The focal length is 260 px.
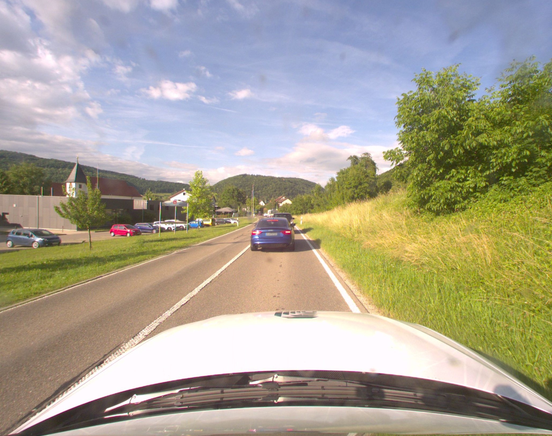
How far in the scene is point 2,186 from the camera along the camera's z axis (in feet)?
181

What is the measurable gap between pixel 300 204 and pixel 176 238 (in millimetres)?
53144

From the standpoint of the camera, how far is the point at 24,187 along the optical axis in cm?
6969

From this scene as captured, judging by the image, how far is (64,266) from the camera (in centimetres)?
1002

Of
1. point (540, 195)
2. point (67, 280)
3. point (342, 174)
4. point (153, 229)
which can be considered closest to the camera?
point (67, 280)

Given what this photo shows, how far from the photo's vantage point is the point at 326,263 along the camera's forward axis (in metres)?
7.70

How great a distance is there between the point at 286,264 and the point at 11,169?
298ft

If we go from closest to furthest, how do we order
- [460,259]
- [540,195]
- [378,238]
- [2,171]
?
[460,259], [540,195], [378,238], [2,171]

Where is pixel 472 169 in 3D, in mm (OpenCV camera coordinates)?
(7622, -1832, 9496)

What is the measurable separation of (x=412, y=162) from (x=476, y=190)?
9.13 feet

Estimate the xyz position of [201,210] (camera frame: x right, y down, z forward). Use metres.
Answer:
(-10.19, -1.03, 36.68)

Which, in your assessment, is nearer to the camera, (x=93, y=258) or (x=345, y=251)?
(x=345, y=251)

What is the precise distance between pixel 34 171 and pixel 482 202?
9595 centimetres

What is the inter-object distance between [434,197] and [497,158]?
234 cm

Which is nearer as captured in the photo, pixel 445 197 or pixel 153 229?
pixel 445 197

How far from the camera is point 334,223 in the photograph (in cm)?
1912

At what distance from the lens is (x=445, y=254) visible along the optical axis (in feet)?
17.4

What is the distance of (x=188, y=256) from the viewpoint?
9.63 m

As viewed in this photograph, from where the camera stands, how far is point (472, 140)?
8.46 m

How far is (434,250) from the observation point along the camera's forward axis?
640 centimetres

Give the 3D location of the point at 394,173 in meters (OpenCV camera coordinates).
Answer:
(6.19, -2.28, 13.07)

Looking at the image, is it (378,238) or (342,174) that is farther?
(342,174)

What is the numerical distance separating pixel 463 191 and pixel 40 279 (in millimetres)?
14311
